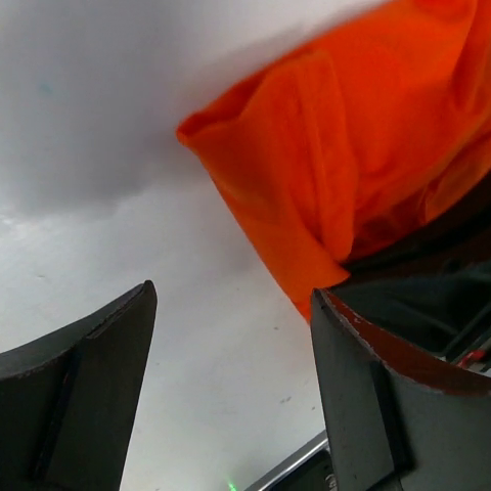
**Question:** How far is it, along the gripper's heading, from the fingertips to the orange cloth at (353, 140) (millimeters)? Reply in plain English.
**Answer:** For the fingertips to be even with the orange cloth at (353, 140), the arm must advance 98 mm.

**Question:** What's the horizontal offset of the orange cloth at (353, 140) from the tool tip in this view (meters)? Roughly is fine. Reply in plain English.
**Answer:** Measured sideways from the fingers, the position of the orange cloth at (353, 140) is 0.06 m to the right.

